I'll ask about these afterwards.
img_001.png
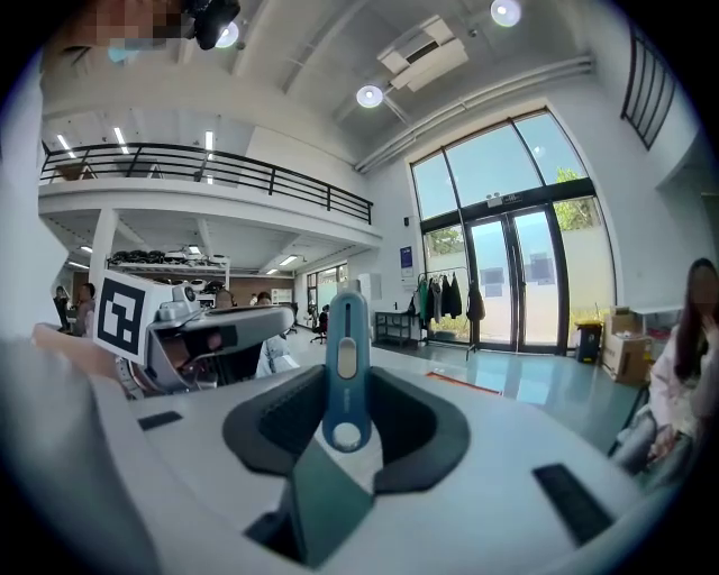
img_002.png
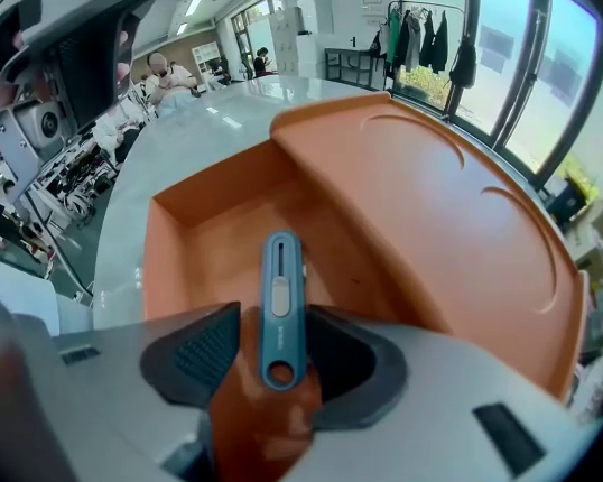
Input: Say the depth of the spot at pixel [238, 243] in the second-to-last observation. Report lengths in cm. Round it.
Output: 364 cm
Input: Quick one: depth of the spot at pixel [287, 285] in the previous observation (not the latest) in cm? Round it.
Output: 621 cm
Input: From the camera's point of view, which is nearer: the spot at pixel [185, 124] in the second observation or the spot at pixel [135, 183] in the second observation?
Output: The spot at pixel [135, 183] in the second observation
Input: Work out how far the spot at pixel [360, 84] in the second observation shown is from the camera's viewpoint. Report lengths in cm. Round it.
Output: 202 cm
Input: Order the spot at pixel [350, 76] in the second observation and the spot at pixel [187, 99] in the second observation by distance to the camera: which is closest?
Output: The spot at pixel [187, 99] in the second observation
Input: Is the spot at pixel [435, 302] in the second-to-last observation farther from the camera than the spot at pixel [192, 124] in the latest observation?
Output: Yep
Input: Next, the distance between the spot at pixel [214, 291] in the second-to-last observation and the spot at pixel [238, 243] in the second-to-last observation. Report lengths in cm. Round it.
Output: 208 cm
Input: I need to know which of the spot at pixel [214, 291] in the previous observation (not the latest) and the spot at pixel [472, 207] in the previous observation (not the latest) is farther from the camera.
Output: The spot at pixel [472, 207] in the previous observation (not the latest)
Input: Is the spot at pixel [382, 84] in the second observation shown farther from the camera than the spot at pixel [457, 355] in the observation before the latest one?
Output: Nope
